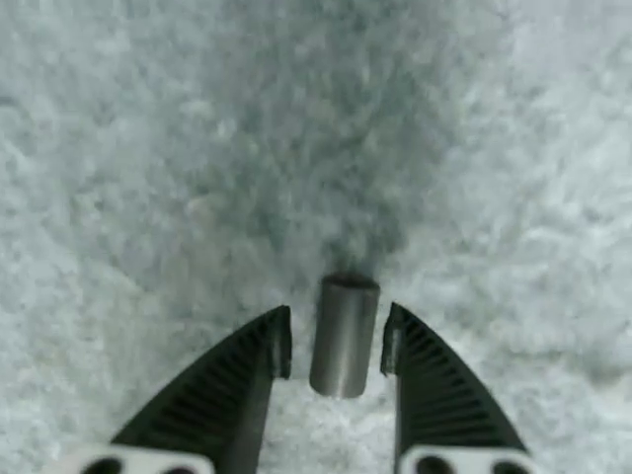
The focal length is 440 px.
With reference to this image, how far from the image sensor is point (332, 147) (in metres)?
0.131

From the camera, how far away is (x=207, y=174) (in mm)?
132

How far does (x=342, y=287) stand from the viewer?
0.127 m

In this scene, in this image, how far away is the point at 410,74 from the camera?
12.8 centimetres

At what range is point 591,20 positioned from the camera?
12.7cm

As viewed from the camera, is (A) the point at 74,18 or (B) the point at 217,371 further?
(A) the point at 74,18

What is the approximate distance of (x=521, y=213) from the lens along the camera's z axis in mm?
137

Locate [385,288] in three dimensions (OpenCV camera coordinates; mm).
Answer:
(18, 16, 140)

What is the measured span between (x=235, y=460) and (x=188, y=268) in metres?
0.069

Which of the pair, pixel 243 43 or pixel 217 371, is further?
pixel 243 43

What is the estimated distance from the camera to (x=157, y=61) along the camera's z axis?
126 mm

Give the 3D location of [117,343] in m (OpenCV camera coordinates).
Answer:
(-0.066, 0.033, 0.140)

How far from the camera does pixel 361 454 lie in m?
0.150

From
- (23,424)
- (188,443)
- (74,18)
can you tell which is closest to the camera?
(188,443)

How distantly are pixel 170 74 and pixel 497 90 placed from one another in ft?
0.308

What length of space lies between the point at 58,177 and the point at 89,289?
0.035 metres

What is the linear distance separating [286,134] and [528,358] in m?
0.105

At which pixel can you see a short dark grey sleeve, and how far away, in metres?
[345,335], 0.129 metres
